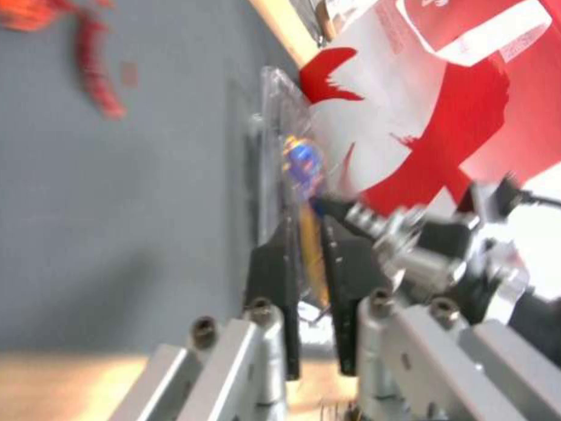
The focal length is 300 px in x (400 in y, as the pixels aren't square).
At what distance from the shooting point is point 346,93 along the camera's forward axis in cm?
40.5

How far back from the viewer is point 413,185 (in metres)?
0.326

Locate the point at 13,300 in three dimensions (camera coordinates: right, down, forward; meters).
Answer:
(-0.084, 0.021, 0.092)

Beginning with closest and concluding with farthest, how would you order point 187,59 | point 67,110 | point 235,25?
1. point 67,110
2. point 187,59
3. point 235,25

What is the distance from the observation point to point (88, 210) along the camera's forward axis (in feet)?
0.397

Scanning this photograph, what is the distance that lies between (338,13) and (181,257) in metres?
1.829

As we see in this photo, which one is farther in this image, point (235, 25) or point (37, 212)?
point (235, 25)

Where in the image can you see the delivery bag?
(429, 98)

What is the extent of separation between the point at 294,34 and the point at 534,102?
391 mm

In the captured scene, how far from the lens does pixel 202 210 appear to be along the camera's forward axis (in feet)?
0.583

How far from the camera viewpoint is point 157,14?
0.212 meters

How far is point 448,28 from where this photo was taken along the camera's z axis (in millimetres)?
331

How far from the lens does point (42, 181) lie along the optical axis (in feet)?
0.363

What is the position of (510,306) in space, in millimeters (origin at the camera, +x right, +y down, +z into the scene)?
(138, 43, 175)

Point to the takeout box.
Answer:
(283,178)

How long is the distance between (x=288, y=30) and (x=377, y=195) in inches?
12.29

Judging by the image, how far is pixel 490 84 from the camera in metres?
0.297

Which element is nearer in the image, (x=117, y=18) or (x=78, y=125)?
(x=78, y=125)

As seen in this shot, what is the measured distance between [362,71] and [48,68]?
0.350 m
